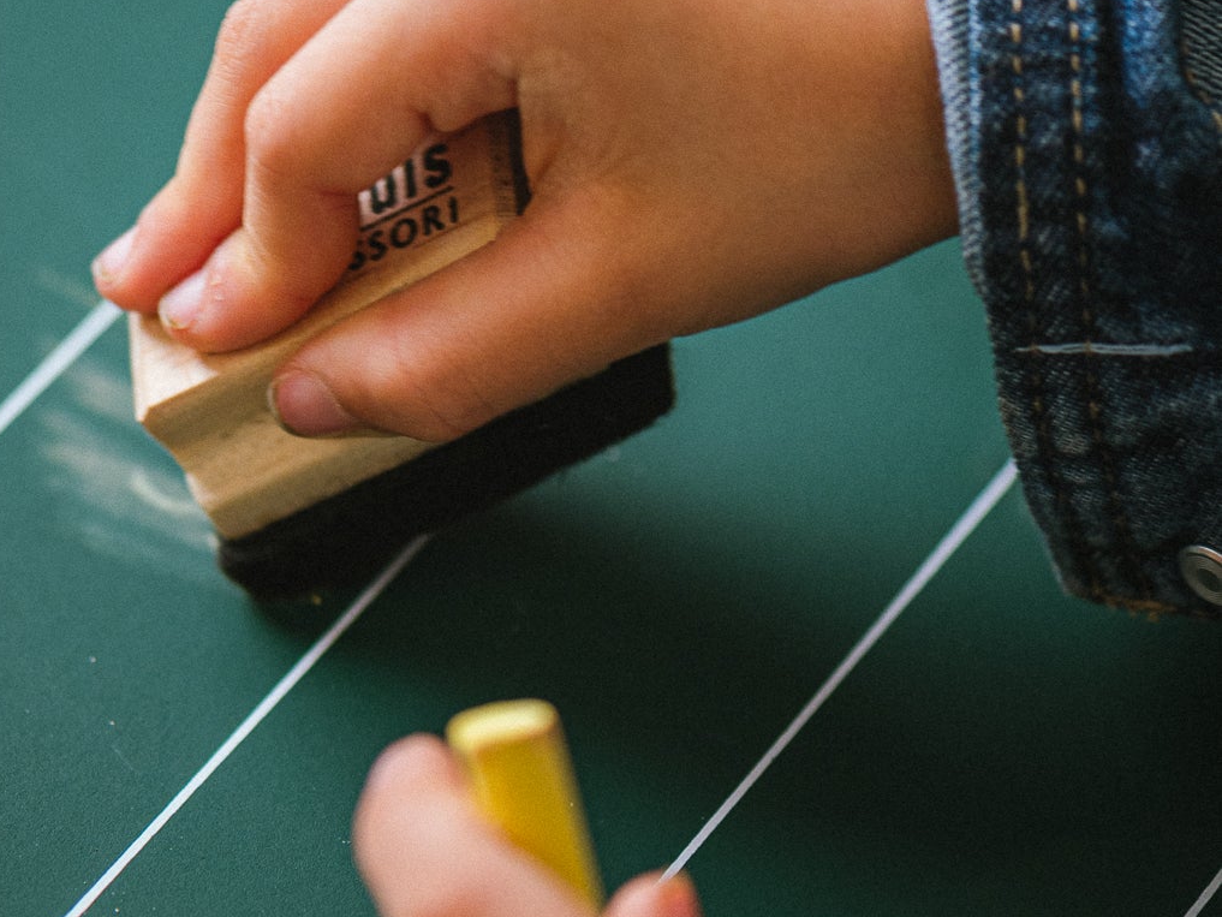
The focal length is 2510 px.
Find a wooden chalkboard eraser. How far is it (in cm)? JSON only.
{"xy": [371, 474], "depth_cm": 37.8}
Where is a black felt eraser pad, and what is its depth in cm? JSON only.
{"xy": [447, 483], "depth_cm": 38.6}
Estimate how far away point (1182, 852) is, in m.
0.367
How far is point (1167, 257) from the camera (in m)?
0.340
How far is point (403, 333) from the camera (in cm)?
35.4
